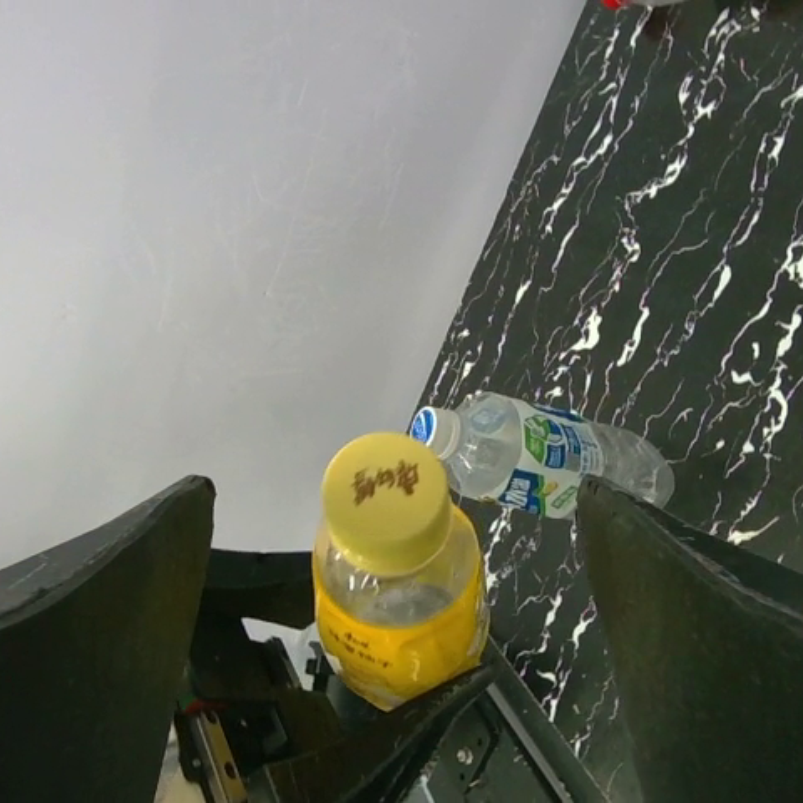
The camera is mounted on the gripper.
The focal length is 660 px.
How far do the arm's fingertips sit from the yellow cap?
4 millimetres
